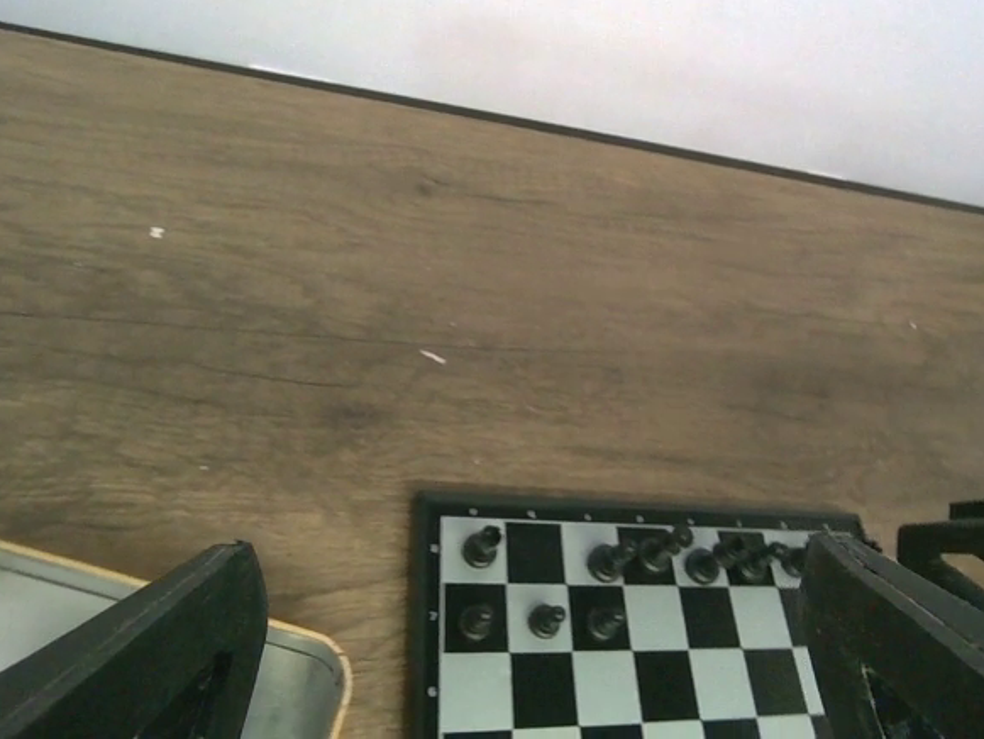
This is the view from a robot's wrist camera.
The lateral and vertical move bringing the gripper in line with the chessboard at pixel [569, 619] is 19 millimetres to the right and 192 millimetres down.
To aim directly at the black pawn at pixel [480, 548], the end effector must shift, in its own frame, down.
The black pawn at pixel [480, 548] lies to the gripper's left.
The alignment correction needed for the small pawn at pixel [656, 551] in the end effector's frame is 66 millimetres to the right and 180 millimetres down.
